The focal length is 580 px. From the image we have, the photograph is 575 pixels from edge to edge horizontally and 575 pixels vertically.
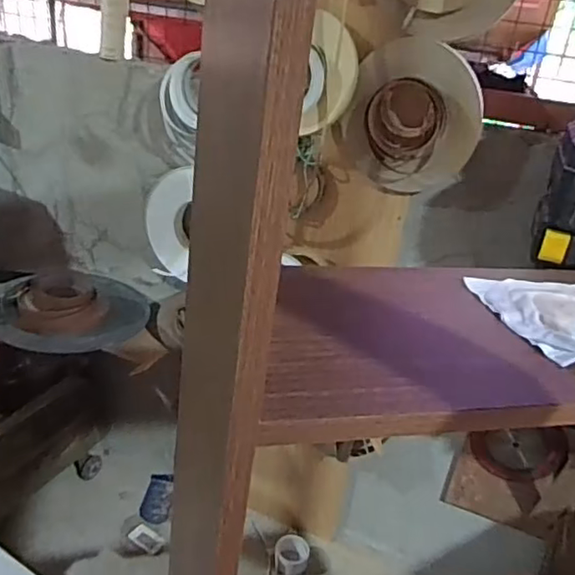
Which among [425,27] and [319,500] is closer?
[425,27]

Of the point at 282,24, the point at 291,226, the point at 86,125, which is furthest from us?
the point at 86,125

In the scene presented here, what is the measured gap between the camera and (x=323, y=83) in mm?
1402

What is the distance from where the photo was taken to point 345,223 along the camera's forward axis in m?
1.591

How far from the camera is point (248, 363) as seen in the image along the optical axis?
1.180 feet

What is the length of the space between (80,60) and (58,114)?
195mm

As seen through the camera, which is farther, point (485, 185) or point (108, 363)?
point (108, 363)

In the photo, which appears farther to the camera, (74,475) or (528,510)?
(74,475)

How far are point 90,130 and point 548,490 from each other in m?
1.706

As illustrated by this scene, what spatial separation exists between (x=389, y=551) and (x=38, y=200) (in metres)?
1.660

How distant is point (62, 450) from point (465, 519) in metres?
1.301

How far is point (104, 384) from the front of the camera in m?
1.984

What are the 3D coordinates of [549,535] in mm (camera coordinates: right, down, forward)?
(727, 687, 1621)

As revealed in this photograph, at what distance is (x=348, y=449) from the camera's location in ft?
5.663

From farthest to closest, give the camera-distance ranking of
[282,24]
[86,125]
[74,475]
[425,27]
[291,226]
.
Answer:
[74,475]
[86,125]
[291,226]
[425,27]
[282,24]

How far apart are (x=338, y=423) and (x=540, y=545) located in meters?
1.591

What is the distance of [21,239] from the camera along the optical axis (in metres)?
2.022

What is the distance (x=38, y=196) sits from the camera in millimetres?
1994

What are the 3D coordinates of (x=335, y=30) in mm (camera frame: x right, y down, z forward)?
(113, -605, 1376)

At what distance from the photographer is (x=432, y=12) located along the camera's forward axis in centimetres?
127.7

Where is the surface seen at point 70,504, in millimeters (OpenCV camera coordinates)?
(-733, 733, 1973)

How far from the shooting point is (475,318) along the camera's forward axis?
1.863 feet

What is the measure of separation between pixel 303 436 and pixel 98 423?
70.01 inches
